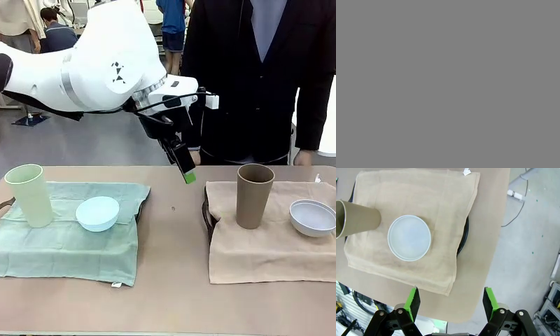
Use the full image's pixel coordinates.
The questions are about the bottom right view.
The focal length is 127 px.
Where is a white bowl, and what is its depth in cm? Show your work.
Pixel: (409, 238)
Edge pixels: (409, 214), (409, 261)
Span in pixels = 261 - 214 = 47 px
Real span ~ 12.4 cm
Distance from the camera = focal length * real span / span in pixels = 127 * 12.4 / 47 = 33.5 cm
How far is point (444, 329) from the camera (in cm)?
57.5
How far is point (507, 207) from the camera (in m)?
1.15
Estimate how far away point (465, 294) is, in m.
0.38
